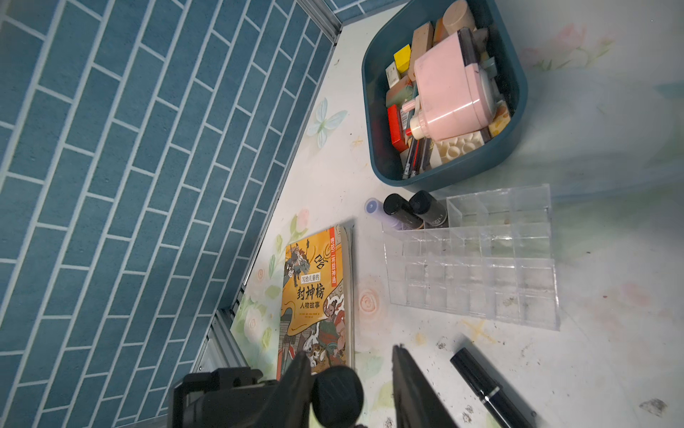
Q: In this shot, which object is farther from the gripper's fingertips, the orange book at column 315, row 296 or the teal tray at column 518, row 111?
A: the orange book
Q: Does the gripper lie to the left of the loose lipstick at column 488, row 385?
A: yes
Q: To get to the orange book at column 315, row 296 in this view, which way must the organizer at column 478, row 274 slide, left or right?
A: left
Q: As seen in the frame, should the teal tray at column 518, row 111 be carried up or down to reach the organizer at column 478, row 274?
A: down
